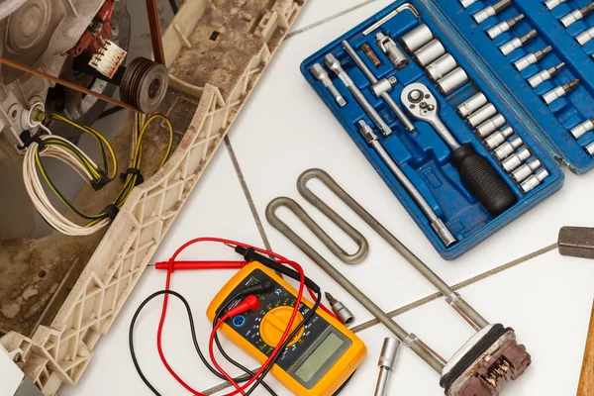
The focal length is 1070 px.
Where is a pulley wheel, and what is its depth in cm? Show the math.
Location: (145, 84)
Edge pixels: (141, 110), (148, 59)
Span in pixels = √((148 − 141)² + (110 − 59)²) = 51 px
Actual span ≈ 4.5 cm
Distance = focal length × actual span ÷ span in pixels = 1070 × 4.5 ÷ 51 = 94.4 cm
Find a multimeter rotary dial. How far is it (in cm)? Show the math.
Location: (279, 326)
Edge pixels: (260, 336), (301, 314)
Span in pixels = √((301 − 260)² + (336 − 314)²) = 47 px
Actual span ≈ 4.2 cm
Distance = focal length × actual span ÷ span in pixels = 1070 × 4.2 ÷ 47 = 95.6 cm
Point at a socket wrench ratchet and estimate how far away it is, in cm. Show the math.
Location: (461, 153)
Edge pixels: (407, 86), (506, 209)
Span in pixels = √((506 − 407)² + (209 − 86)²) = 158 px
Actual span ≈ 14.9 cm
Distance = focal length × actual span ÷ span in pixels = 1070 × 14.9 ÷ 158 = 100.9 cm
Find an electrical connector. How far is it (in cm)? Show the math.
Location: (108, 58)
Edge pixels: (98, 70), (118, 47)
Span in pixels = √((118 − 98)² + (70 − 47)²) = 30 px
Actual span ≈ 2.8 cm
Distance = focal length × actual span ÷ span in pixels = 1070 × 2.8 ÷ 30 = 99.9 cm
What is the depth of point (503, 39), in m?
1.064
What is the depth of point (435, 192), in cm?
102.9
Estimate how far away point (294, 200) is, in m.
1.046
